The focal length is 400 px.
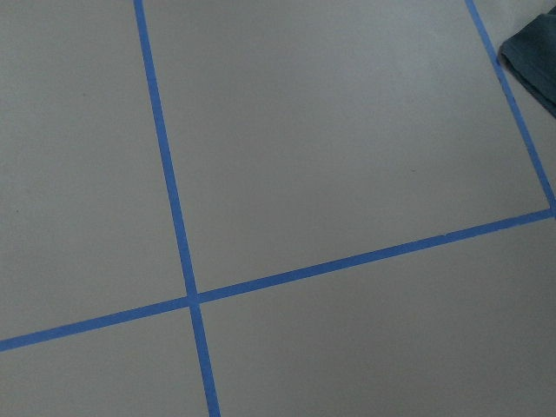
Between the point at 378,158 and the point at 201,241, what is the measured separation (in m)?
0.212

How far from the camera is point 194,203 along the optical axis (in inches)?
16.61

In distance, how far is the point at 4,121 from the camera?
0.431 meters

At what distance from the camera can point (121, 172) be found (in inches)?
16.74

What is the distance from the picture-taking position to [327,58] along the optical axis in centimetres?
47.4

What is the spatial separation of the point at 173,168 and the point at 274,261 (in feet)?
0.480

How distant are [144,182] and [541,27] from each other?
0.501 m

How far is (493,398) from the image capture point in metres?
0.393

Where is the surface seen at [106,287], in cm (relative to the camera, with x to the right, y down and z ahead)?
(-16.9, 7.6, 39.6)

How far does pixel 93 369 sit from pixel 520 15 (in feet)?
2.085

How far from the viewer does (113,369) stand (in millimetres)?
379

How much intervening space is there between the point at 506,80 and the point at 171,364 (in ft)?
1.612

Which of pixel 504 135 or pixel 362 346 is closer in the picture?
pixel 362 346

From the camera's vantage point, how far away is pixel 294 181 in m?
0.435

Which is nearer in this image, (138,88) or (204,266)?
(204,266)

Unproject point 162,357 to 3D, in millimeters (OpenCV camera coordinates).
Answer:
(-111, 139, 384)

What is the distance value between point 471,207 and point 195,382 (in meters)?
0.337

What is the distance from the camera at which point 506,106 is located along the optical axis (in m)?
0.473

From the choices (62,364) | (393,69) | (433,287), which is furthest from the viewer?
(393,69)

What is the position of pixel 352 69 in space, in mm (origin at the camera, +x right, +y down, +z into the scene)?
(86, -166, 473)

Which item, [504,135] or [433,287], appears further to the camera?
[504,135]

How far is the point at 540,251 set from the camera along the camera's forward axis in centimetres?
43.2

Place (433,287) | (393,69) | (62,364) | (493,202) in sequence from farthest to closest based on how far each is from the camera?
(393,69)
(493,202)
(433,287)
(62,364)
